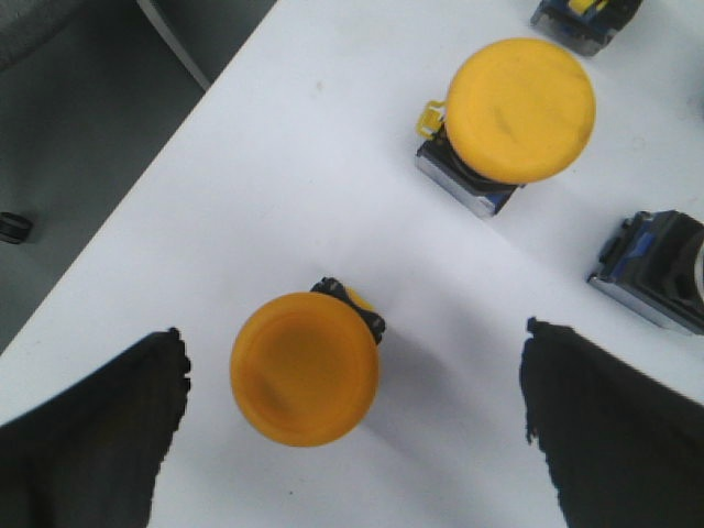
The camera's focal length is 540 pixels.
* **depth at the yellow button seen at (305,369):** 14 centimeters
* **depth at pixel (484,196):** 19 centimeters
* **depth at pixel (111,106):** 101 centimeters
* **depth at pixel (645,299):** 18 centimeters
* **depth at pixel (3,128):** 101 centimeters
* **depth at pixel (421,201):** 21 centimeters
